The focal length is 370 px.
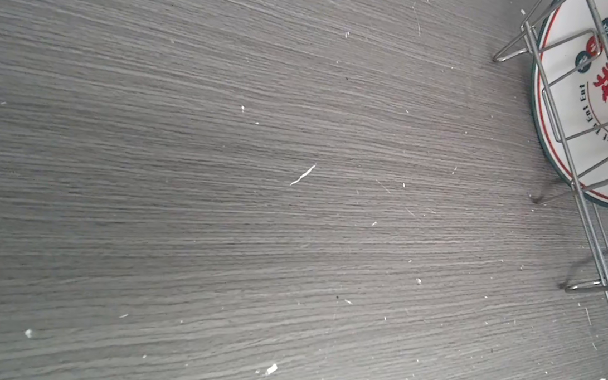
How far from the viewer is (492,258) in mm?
300

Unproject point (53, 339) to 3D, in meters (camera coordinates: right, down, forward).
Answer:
(-0.115, 0.066, 0.193)

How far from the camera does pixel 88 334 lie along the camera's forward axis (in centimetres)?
19.8

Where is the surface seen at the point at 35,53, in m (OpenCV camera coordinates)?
(-0.139, -0.066, 0.228)

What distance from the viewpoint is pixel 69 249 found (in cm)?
20.6

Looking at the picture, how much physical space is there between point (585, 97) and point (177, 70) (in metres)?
0.35

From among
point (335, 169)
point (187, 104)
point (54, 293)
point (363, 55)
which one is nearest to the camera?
point (54, 293)

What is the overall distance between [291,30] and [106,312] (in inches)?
8.31

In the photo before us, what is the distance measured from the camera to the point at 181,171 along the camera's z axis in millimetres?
235

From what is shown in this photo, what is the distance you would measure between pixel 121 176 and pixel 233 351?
109mm

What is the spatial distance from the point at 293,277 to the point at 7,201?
0.14m

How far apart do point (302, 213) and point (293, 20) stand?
140 millimetres

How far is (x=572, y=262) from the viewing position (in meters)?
0.34

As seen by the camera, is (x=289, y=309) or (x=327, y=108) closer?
(x=289, y=309)

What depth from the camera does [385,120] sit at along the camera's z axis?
0.984 ft

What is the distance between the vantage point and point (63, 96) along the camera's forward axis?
227 mm

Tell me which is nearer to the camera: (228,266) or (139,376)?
(139,376)

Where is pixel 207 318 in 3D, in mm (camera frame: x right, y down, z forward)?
(-52, 67, 216)

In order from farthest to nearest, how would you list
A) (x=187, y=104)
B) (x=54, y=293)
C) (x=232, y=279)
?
(x=187, y=104)
(x=232, y=279)
(x=54, y=293)

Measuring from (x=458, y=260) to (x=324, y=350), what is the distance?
5.23 inches

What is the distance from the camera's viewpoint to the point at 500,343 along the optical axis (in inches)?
10.96

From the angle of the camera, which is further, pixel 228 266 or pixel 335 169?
pixel 335 169

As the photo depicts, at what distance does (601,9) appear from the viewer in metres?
0.29
